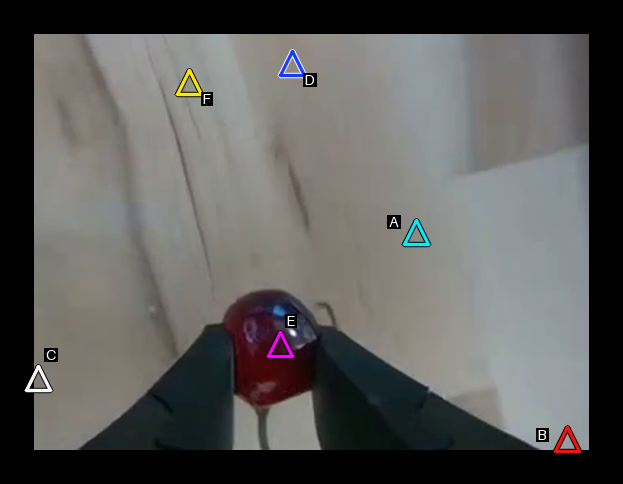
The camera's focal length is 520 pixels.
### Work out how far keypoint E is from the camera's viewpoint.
Its depth is about 10.1 cm.

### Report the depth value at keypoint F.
About 12.2 cm from the camera.

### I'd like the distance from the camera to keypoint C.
12.2 cm or so.

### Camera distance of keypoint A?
The depth is 13.4 cm.

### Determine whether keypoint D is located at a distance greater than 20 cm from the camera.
no

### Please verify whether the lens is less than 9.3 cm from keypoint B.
no

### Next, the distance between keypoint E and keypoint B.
Estimated: 9.1 cm.

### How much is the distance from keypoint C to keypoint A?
About 10.1 cm apart.

